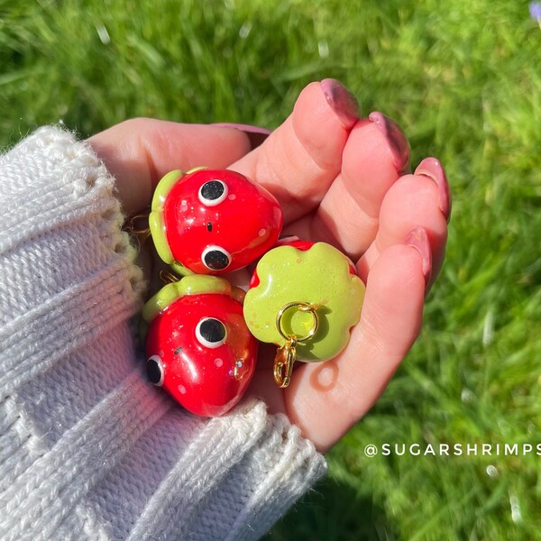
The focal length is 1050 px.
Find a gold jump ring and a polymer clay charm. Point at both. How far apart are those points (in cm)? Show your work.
Gold jump ring: pixel (301, 309), depth: about 25.4 cm
Polymer clay charm: pixel (200, 343), depth: about 25.3 cm
Offset across the image: about 2.6 cm
Depth offset = 25.4 - 25.3 = 0.1 cm
Straight-line distance = sqrt(offset across the image^2 + depth offset^2) = sqrt(2.6^2 + 0.1^2) = 2.6 cm
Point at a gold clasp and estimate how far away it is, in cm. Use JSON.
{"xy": [291, 342], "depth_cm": 25.2}
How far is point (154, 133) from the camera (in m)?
0.287
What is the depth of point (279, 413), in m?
0.267
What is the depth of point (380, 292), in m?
0.241
